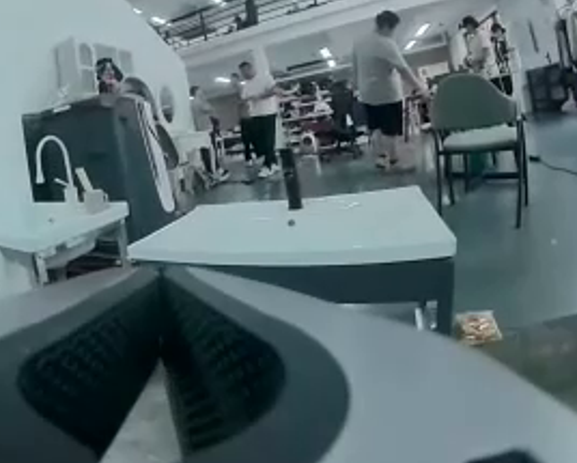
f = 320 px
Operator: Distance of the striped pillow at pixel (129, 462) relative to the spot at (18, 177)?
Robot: I don't see the striped pillow anywhere in the frame.
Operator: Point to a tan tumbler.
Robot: I'd need a view that shows the tan tumbler, and this one doesn't.
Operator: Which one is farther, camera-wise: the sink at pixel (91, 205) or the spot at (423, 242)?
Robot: the sink at pixel (91, 205)
